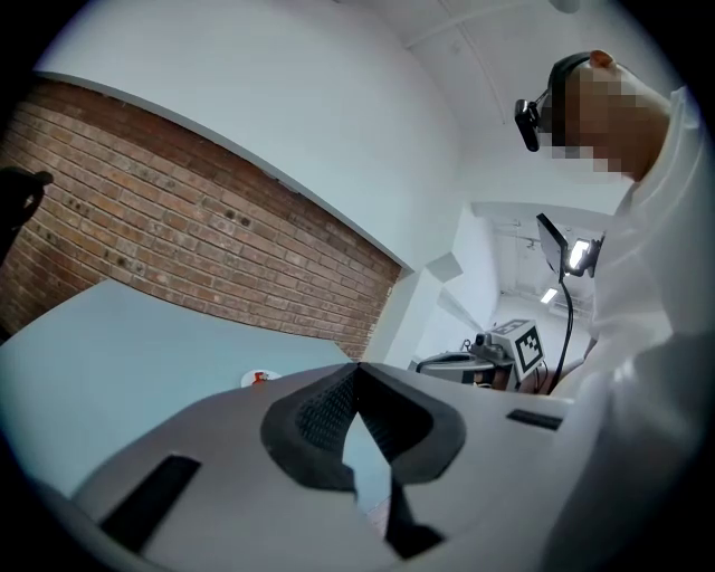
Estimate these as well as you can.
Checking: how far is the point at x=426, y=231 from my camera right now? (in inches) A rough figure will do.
It's roughly 47 in from the lens.
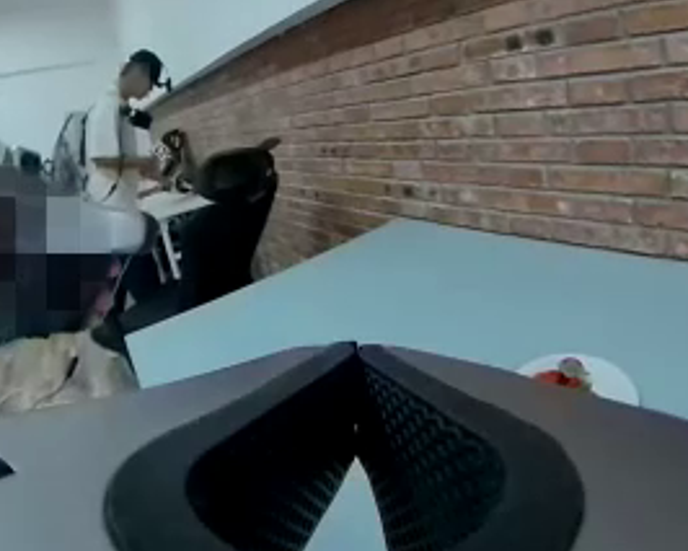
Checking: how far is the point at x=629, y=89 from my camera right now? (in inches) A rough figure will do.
It's roughly 22 in from the lens.
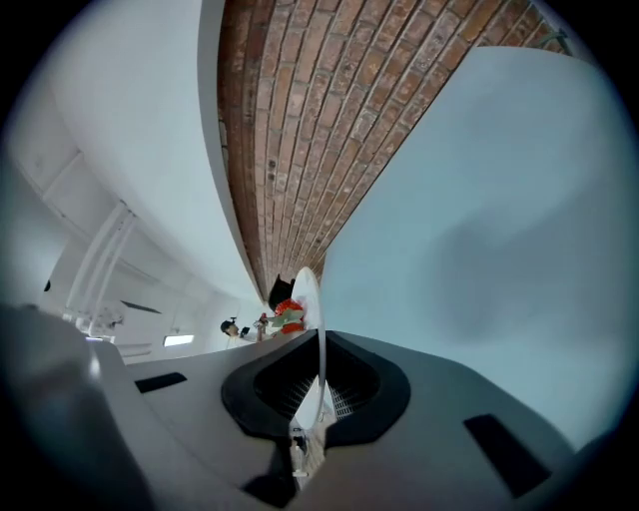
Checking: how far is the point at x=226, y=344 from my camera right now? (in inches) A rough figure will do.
It's roughly 141 in from the lens.
